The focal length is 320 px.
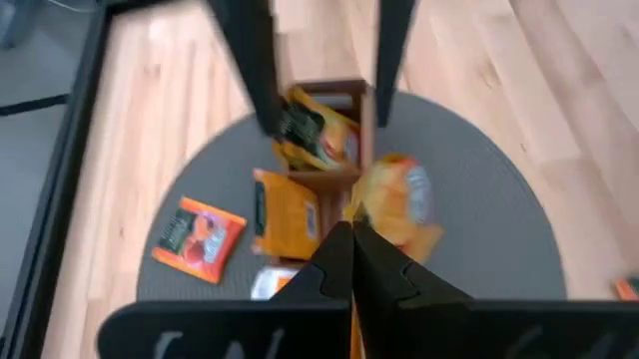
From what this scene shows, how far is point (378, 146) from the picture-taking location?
0.322 m

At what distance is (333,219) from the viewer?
0.963ft

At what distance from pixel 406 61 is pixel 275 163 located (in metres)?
0.186

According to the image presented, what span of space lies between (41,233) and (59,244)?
0.063 ft

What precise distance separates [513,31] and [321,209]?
29.1cm

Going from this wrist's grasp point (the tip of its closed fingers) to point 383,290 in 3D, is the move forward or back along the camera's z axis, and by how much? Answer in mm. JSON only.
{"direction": "back", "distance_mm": 45}

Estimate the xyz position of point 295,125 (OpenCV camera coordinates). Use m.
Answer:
(-0.023, -0.048, 0.269)

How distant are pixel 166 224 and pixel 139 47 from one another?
0.908ft

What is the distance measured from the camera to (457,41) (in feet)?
1.181

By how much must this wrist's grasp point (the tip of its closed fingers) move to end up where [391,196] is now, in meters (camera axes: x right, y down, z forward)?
(0.018, -0.013, 0.022)

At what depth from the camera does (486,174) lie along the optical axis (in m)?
0.294

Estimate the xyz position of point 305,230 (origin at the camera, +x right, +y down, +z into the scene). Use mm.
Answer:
(-14, 40, 266)

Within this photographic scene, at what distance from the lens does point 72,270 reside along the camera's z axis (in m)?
0.325

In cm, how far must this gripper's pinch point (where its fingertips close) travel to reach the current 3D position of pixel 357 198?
2.8

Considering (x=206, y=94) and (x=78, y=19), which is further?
(x=78, y=19)

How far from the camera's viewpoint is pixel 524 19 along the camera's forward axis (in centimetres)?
35.7

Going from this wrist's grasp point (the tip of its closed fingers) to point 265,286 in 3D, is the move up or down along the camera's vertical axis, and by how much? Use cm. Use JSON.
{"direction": "down", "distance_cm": 5.3}

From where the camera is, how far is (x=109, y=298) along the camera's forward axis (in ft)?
1.006

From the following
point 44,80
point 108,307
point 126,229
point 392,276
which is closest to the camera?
point 392,276

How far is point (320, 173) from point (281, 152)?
38 mm

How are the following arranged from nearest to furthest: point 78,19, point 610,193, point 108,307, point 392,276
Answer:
point 392,276, point 610,193, point 108,307, point 78,19

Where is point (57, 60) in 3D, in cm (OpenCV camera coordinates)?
(-148.8, -68.6, 179.7)

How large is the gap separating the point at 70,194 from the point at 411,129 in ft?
1.239

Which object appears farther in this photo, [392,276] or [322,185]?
[322,185]

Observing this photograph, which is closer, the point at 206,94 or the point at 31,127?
the point at 206,94

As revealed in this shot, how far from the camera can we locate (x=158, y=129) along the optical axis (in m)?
0.381

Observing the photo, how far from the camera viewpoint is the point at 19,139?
159.9 centimetres
